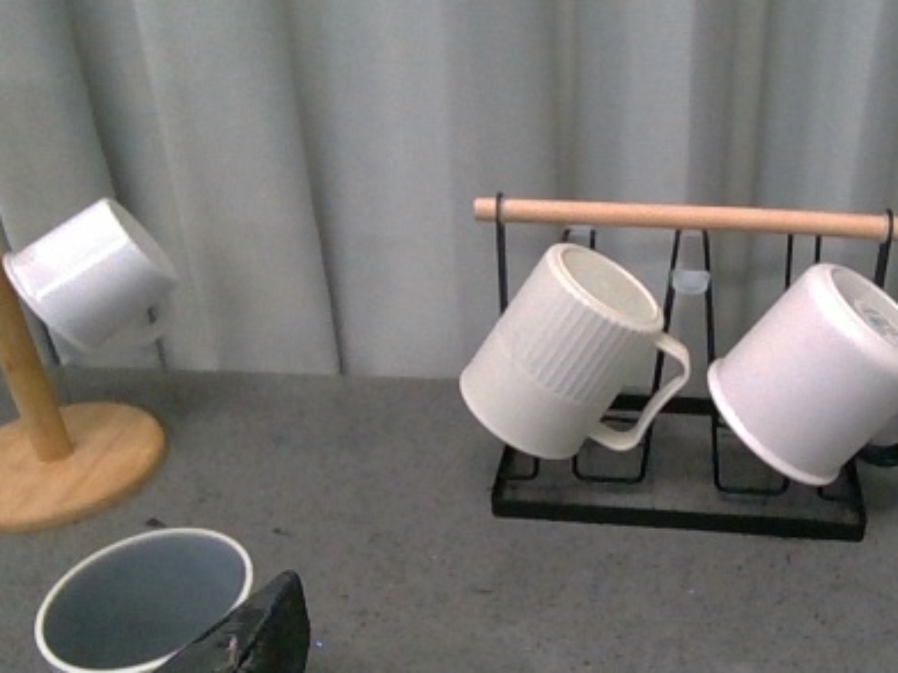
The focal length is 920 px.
[request] What lateral offset separates the cup near (579,329) from the gripper's fingertips? Give it in centimetres. Tell me briefly.
[reply] Measured sideways from the fingers, the position of the cup near (579,329) is 1.4 cm left.
[request] What is the forward (approach-axis) distance from the jaw tips to the cup near (579,329)? Give it in centimetres. Tell me briefly.
[reply] The approach-axis offset between the TCP and the cup near (579,329) is 34.7 cm.
